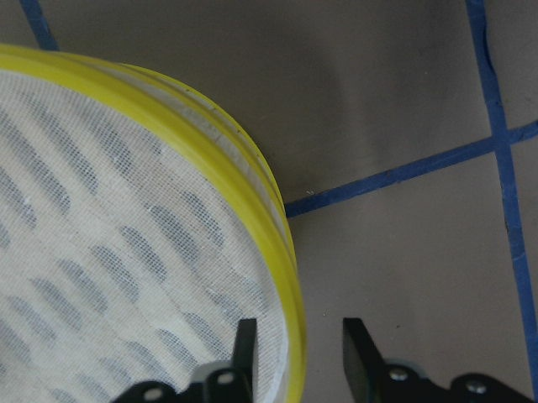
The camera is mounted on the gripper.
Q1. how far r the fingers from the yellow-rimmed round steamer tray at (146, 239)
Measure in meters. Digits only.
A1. 0.077

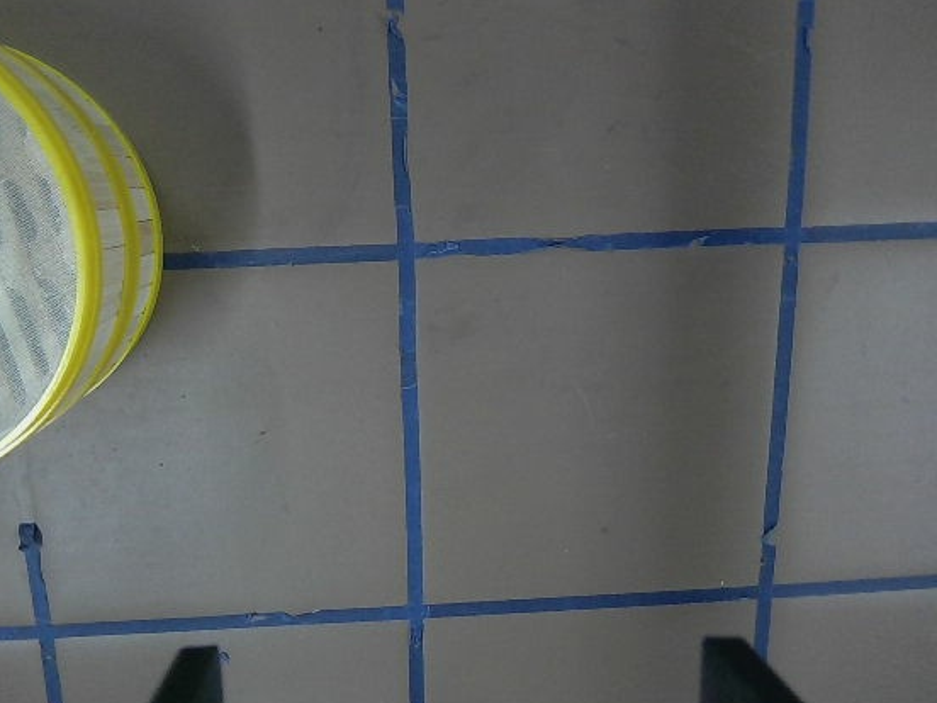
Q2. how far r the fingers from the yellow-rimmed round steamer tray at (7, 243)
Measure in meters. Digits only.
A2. 0.322

